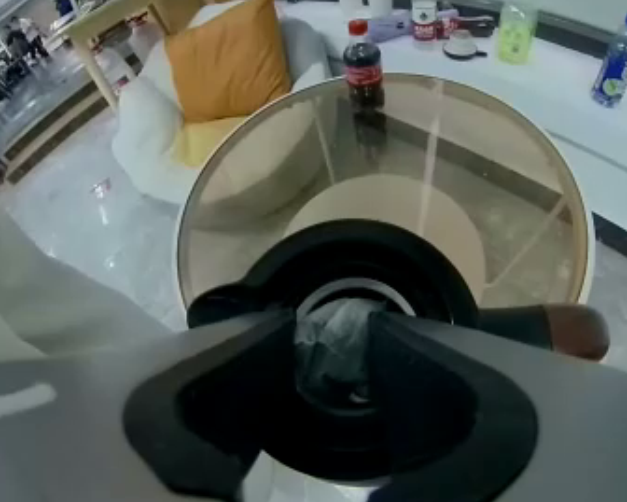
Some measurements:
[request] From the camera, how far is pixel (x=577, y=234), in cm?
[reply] Somewhere near 27cm.
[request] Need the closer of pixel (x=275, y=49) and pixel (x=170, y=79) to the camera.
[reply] The closer one is pixel (x=275, y=49).
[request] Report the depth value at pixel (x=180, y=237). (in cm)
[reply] Maybe 41cm.
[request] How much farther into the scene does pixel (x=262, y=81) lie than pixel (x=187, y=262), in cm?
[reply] I'd say 36cm.
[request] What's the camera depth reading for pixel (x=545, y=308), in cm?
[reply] Its depth is about 9cm.
